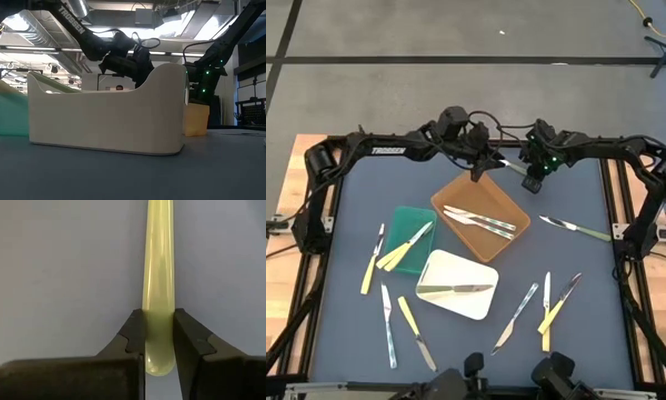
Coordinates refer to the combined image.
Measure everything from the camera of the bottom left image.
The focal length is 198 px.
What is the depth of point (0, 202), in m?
0.102
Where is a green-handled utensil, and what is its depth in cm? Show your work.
Pixel: (159, 254)
Edge pixels: (143, 278), (174, 278)
Size in the image = 174 - 143 = 31 px
Physical size ~ 1.5 cm
Distance = focal length * physical size / size in the image = 198 * 1.5 / 31 = 9.6 cm
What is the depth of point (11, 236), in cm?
10.2
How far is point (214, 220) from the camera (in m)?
0.098
